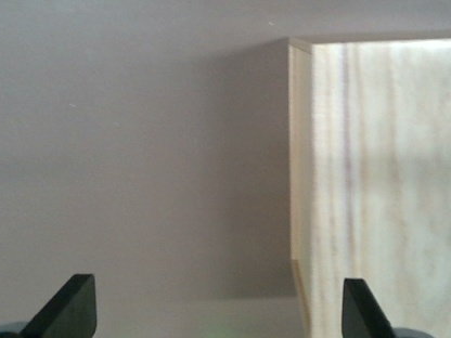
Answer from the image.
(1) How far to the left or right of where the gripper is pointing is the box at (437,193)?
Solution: Just about 196 millimeters right.
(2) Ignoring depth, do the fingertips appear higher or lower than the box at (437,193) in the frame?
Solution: The fingertips are lower in the frame.
